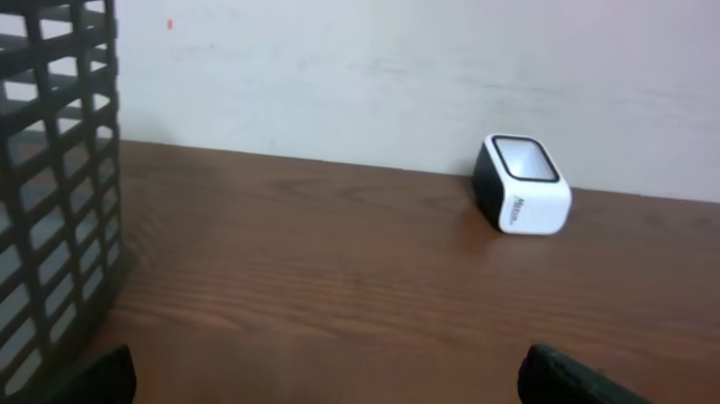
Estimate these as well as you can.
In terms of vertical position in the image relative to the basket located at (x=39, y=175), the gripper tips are further down.
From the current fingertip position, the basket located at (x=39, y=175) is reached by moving 13.6 cm left, 0.9 cm up and 11.0 cm forward.
